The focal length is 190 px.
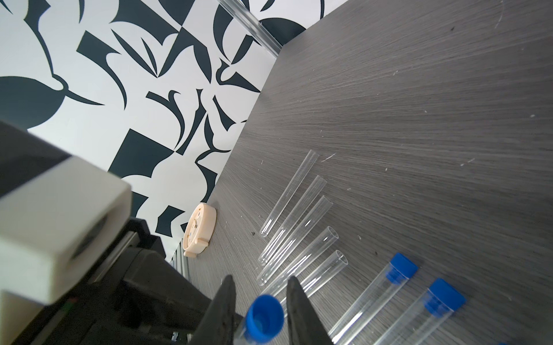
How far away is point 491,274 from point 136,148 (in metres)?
0.727

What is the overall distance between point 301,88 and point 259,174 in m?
0.202

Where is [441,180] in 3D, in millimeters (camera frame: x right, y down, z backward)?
(143, 5, -158)

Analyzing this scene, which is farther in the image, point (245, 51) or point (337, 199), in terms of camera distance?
point (245, 51)

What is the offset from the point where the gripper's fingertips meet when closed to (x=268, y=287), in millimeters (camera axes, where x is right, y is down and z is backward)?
(2, 95, -170)

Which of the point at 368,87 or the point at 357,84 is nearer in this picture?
the point at 368,87

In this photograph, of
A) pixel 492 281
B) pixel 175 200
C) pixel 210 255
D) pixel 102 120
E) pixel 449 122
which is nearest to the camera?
pixel 492 281

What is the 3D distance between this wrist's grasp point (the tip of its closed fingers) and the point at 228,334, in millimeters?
38

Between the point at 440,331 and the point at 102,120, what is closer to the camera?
the point at 440,331

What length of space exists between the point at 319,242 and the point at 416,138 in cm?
14.4

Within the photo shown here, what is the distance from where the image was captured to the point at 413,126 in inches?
7.67

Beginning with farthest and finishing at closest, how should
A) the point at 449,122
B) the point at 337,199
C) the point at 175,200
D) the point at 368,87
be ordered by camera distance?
the point at 175,200 > the point at 368,87 > the point at 337,199 > the point at 449,122

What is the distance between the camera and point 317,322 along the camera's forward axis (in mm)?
64

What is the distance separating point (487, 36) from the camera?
173 millimetres

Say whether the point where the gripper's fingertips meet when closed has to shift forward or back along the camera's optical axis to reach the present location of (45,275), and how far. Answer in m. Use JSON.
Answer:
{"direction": "back", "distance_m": 0.043}

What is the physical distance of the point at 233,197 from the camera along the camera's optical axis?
1.623 ft

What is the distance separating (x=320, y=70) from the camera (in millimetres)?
396

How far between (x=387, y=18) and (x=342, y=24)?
12.6 cm

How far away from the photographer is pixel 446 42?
20.2 centimetres

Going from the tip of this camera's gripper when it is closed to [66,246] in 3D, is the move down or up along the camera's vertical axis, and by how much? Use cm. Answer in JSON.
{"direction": "up", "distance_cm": 3.2}

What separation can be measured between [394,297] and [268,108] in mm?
492

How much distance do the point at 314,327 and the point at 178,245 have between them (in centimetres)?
74.8

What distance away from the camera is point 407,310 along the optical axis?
0.470 feet

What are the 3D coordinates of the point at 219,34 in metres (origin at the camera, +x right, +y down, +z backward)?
(-0.153, -0.425, -0.627)

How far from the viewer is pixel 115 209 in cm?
6.9

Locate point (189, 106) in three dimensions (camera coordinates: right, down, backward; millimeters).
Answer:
(-251, -205, -631)

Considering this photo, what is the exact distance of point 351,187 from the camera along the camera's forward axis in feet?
0.740
